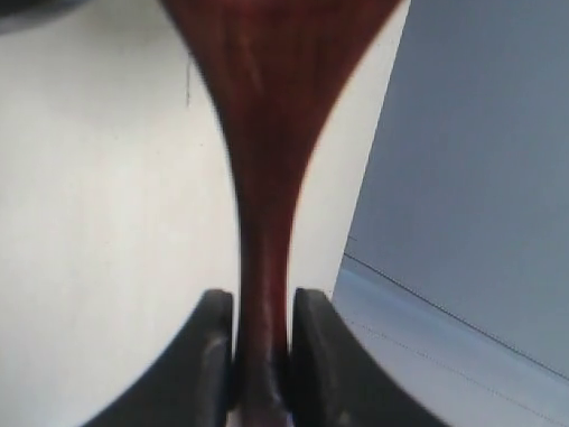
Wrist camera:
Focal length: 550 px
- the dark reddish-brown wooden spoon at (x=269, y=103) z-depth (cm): 8
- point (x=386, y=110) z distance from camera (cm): 80
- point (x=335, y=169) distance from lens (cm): 46
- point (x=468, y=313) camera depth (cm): 93
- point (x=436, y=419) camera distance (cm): 7
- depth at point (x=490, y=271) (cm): 86
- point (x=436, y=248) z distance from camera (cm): 89
